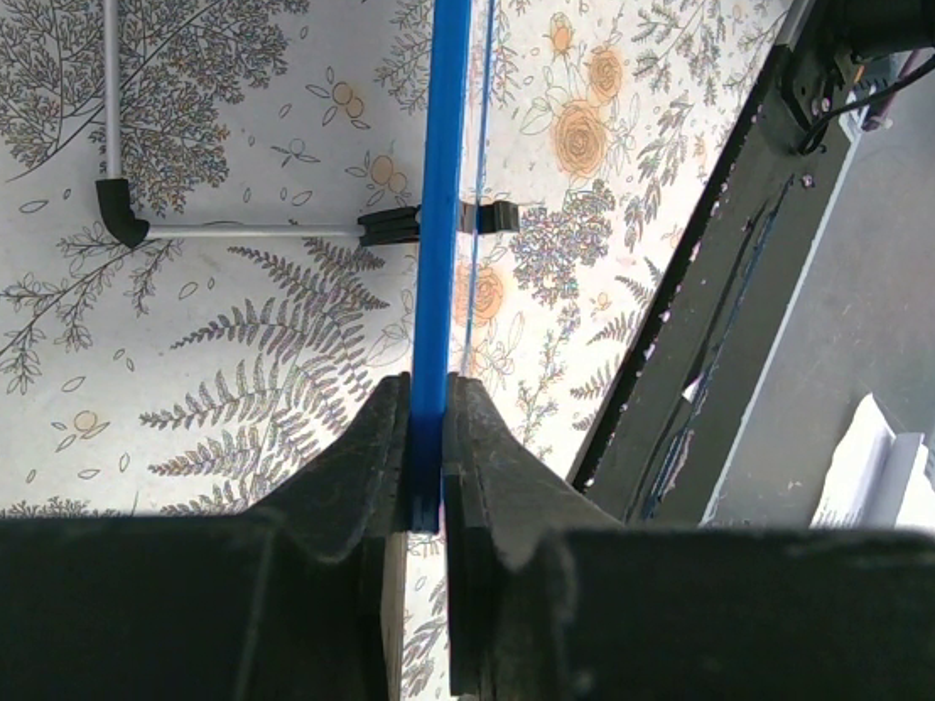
In this image, how far are the gripper's fingertips from the blue strip at (x=444, y=159), in centimetres? Roughly is fine.
=> 5
